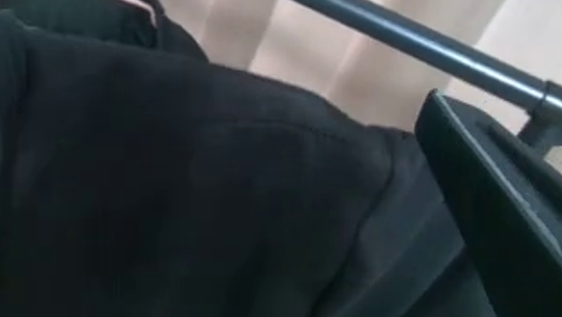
more distant of the spot at (507, 89) / the spot at (373, 99) ... the spot at (373, 99)
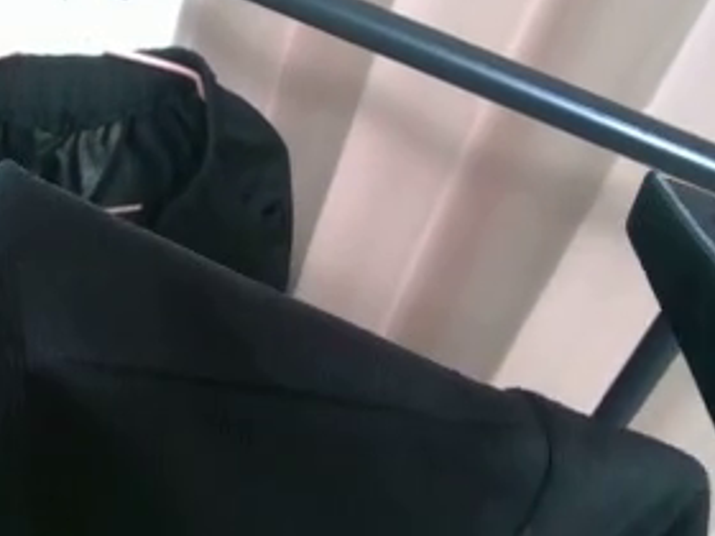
more distant of the spot at (208, 190) / the spot at (489, 213) ... the spot at (489, 213)
